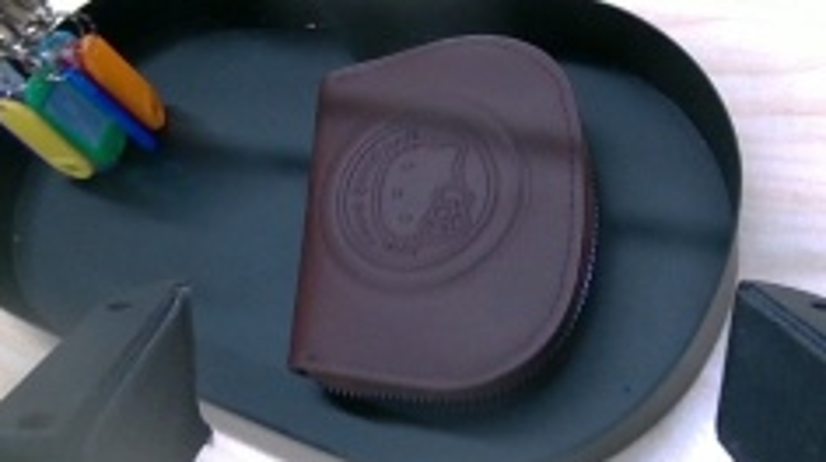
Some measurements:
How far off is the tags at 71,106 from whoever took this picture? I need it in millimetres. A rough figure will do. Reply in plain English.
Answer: I'd estimate 289 millimeters.
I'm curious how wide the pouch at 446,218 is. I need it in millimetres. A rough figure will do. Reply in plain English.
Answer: About 88 millimeters across.
